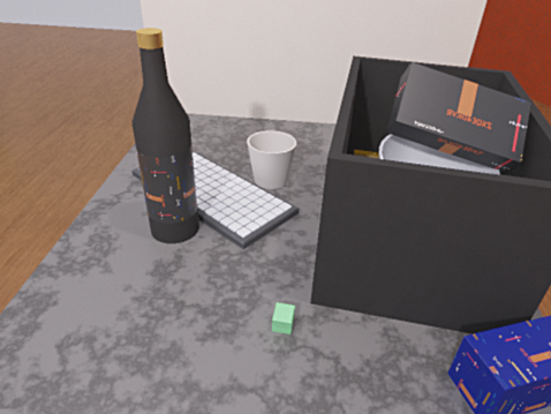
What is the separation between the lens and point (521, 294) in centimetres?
48.0

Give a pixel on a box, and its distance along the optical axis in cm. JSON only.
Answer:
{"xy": [460, 118], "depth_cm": 53.0}

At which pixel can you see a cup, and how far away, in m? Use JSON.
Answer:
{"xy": [271, 163], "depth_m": 0.743}

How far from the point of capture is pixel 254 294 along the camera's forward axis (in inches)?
22.60

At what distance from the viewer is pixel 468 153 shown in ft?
1.777

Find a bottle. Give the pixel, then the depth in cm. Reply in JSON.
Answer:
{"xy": [164, 148], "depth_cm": 55.9}

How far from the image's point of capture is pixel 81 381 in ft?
1.526

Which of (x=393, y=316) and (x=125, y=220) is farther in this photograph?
(x=125, y=220)

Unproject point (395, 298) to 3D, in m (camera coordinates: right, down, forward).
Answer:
(0.149, 0.113, 0.525)

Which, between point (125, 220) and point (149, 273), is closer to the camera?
point (149, 273)

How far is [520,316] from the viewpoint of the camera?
499mm

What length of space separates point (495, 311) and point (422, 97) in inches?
10.83

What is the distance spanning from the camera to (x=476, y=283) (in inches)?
19.09

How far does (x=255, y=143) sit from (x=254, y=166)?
0.050 metres

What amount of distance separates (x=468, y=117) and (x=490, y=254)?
0.590 feet

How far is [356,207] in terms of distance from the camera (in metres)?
0.462

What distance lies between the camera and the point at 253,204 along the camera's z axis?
71.4 centimetres

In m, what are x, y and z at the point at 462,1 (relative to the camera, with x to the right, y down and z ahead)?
(0.379, -0.416, 0.854)

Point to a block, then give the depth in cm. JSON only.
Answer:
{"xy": [282, 318], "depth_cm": 51.3}

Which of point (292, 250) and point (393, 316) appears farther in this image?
point (292, 250)

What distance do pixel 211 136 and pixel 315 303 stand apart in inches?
20.51
